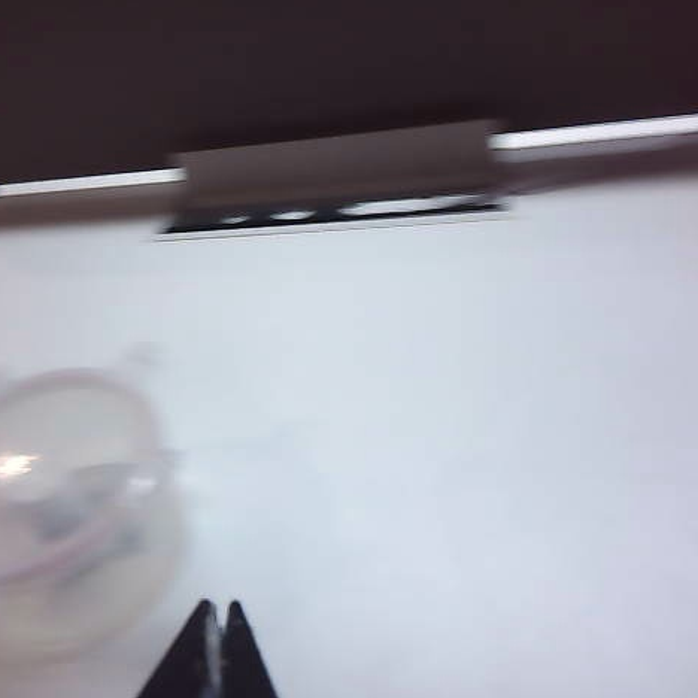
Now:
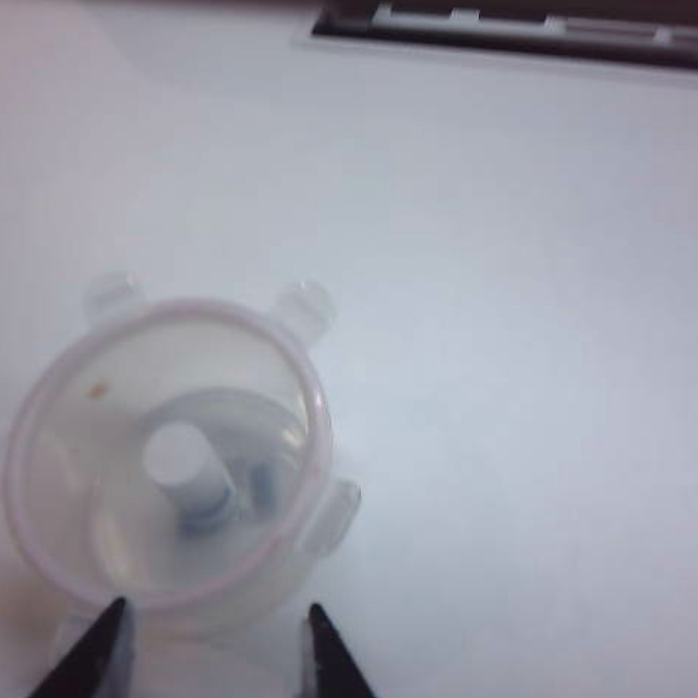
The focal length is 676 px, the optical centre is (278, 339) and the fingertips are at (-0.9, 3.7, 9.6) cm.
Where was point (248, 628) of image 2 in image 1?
[115, 636]
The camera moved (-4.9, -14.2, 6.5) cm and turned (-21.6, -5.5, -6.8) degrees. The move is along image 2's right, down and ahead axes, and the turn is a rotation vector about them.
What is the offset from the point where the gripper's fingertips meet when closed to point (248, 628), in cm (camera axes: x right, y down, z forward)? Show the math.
Match in image 1: (115, 636)
Lens distortion: small
Without the rotation = (115, 636) rotated by (21.6, 5.5, 6.8) degrees = (177, 347)
Disparity in y = 347 - 628 = -281 px
Pixels from centre = 347 - 339 = 8 px
Depth = (focal length * move down - pixels from centre * move ahead) / disparity = (676 * (-14.2) - 8 * 6.5) / (-281) = (-9599.2 - 52) / (-281) = -9651.2 / (-281) = 34.3 cm
Right of the camera = (x - centre x) * depth / focal length = (248 - 278) * 34.3 / 676 = -1.5 cm
Down from the camera = (y - centre y) * depth / focal length = (628 - 339) * 34.3 / 676 = 14.7 cm
Offset = (right, down, depth) - fingertips = (-1.5, 14.7, 34.3) - (-0.9, 3.7, 9.6) = (-0.6, 11.0, 24.7) cm
Between the fingers? no
